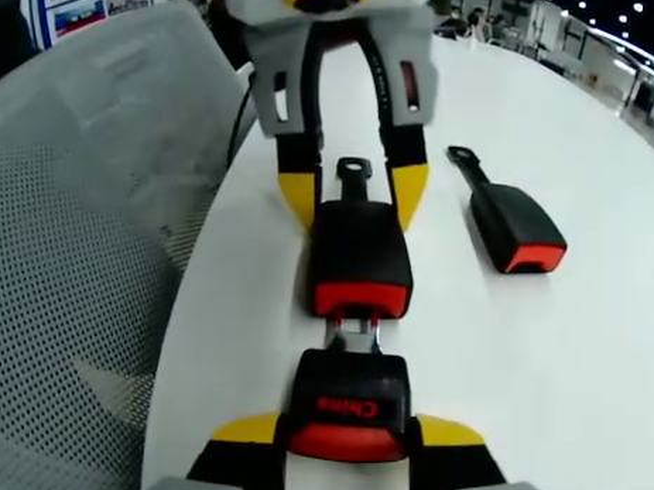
Question: Guess how far the spot at (158, 455) is from the lens. Tell me briefly.
Answer: The spot at (158, 455) sits about 0.104 meters away.

Question: What distance is the spot at (440, 105) from the camera at? Tell me briefly.
Answer: Depth: 0.368 meters.

Question: The spot at (365, 446) and the spot at (298, 349): which is further from the camera? Tell me briefly.
Answer: The spot at (298, 349) is the more distant one.

